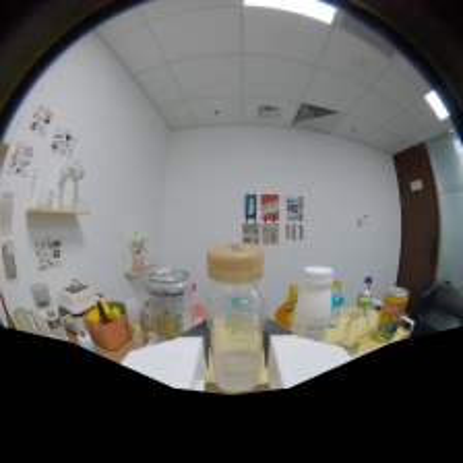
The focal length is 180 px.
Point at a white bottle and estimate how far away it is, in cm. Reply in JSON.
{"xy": [313, 315], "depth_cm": 18.8}
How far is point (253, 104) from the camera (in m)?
1.544
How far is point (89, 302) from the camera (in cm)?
59.7
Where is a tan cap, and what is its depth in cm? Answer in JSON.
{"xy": [226, 263], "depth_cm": 8.8}
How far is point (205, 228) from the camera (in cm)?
203.9
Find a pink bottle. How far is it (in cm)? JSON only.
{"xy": [199, 311], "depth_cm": 31.2}
